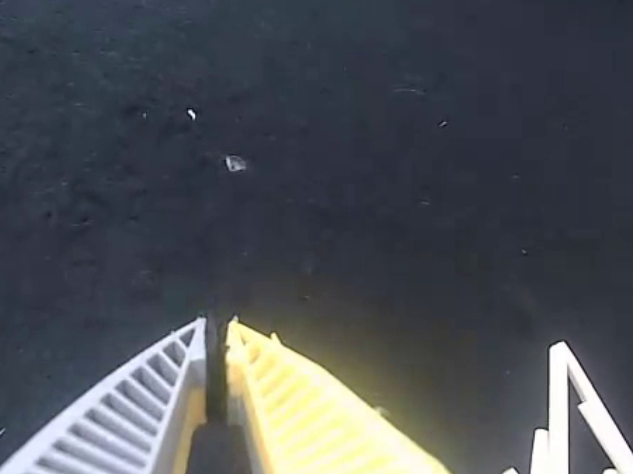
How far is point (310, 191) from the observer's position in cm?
24.6

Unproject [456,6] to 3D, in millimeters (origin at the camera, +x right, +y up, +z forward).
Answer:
(72, 119, 335)

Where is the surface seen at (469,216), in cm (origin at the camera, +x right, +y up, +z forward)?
(6.0, 0.8, 25.6)

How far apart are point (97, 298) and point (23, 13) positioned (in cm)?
14.1

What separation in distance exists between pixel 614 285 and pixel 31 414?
0.211 metres

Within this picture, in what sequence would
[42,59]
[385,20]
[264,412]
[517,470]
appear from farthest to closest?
[385,20] > [42,59] > [517,470] > [264,412]

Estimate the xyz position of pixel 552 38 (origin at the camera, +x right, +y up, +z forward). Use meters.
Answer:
(0.120, 0.102, 0.336)

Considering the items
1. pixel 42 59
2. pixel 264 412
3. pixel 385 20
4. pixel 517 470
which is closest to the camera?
pixel 264 412

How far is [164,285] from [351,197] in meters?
0.082

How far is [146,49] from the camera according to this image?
0.882 feet

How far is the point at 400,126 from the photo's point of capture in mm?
277

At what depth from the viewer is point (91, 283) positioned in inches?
8.03

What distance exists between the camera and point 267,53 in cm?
28.4

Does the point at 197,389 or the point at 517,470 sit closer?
the point at 197,389

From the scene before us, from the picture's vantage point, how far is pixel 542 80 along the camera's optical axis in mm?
315

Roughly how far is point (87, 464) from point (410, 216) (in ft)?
0.581

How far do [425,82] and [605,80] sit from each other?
9.7 centimetres

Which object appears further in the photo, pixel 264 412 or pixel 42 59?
pixel 42 59

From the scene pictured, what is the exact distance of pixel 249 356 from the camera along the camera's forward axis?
0.128m

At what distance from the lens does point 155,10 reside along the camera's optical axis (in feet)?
0.931

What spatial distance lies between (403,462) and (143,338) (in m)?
0.123

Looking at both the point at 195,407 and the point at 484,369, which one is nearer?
the point at 195,407

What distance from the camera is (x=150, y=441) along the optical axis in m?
0.098
